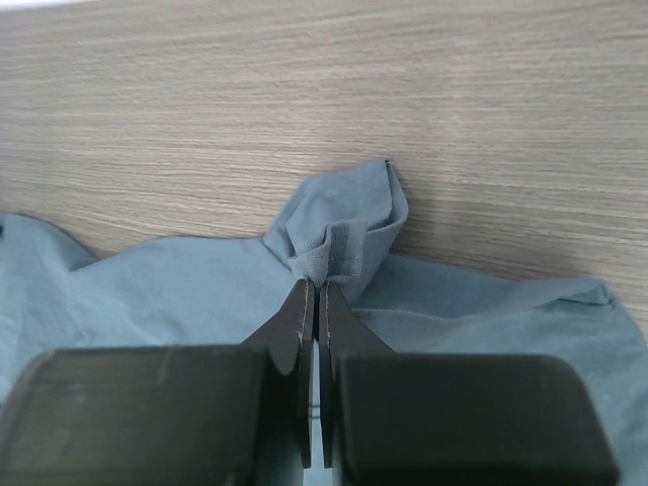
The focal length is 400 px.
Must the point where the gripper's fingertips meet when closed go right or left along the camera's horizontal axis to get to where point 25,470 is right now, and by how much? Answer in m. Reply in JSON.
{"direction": "left", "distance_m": 0.019}

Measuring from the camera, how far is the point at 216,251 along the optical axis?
1.023ft

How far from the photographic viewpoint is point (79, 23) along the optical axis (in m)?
0.391

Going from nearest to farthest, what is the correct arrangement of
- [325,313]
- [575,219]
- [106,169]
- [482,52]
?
[325,313], [575,219], [482,52], [106,169]

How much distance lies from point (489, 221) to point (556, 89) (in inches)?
3.22

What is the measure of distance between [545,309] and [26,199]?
485mm

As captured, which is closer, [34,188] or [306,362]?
[306,362]

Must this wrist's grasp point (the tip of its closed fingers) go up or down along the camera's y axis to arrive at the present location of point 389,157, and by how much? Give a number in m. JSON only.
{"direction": "up", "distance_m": 0.073}

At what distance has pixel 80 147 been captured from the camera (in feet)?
1.253

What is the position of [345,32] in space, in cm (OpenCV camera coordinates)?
(1.4, -14.6, 27.4)

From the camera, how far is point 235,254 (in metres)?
0.304

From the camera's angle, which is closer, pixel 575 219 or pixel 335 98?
pixel 575 219

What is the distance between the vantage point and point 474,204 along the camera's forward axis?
237mm

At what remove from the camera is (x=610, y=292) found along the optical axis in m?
0.206

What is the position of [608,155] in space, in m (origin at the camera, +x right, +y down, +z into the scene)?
(0.152, -0.047, 0.211)

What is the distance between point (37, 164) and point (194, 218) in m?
0.220

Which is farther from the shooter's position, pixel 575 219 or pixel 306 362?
pixel 575 219

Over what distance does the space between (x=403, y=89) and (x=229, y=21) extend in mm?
161

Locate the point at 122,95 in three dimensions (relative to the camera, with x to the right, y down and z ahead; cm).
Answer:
(-18.7, -13.5, 36.1)

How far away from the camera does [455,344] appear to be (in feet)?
0.735

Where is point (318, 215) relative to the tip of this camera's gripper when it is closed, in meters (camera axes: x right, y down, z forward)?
(-0.002, -0.036, 0.113)

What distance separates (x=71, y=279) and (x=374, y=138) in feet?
1.046

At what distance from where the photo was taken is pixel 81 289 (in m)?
0.373

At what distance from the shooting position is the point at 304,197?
10.88 inches

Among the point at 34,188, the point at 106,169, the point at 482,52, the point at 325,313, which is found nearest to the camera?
the point at 325,313

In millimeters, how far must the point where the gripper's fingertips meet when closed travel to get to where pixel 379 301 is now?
108

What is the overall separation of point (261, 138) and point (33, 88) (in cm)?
29.8
